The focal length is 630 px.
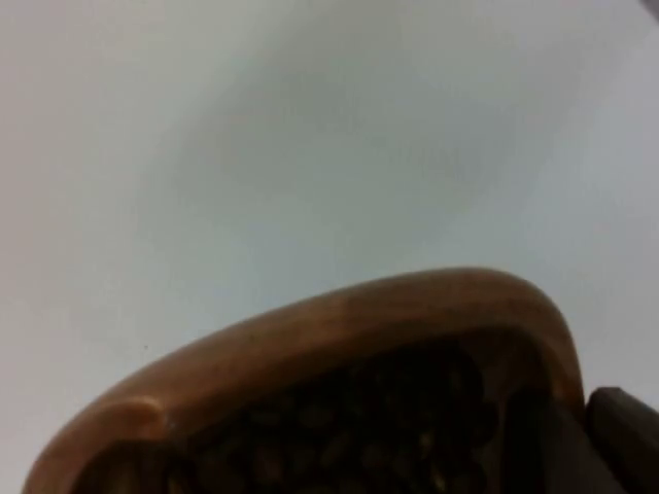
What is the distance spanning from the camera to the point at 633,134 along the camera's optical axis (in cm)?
33.5

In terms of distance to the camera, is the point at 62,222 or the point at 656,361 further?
the point at 656,361

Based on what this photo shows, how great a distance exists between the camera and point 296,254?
0.287 meters

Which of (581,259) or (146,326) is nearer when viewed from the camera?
(146,326)

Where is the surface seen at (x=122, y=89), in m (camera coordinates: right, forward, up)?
(-0.085, 0.262, 0.073)

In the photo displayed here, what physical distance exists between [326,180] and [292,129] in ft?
0.091

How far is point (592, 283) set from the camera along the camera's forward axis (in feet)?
1.092

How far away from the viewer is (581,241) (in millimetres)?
329

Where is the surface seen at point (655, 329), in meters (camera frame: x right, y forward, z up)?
(0.178, 0.346, -0.035)

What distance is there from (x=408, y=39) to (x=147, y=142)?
13.0 centimetres

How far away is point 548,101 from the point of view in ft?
1.047

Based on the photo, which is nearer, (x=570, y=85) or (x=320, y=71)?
(x=320, y=71)

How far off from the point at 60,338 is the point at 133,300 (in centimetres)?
3.2

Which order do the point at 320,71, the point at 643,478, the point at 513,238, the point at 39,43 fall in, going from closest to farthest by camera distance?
the point at 643,478 → the point at 39,43 → the point at 320,71 → the point at 513,238

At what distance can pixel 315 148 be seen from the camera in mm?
287

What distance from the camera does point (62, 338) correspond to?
26.1 centimetres

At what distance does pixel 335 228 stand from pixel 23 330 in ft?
0.454

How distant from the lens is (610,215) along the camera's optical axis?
33.4 centimetres

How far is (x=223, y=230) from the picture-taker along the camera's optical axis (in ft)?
0.909

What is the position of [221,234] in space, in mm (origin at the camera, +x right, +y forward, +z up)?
(-47, 277, 14)

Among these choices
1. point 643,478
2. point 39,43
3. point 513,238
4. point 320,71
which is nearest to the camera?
point 643,478

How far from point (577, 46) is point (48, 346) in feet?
0.945

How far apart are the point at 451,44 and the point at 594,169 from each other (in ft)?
0.330
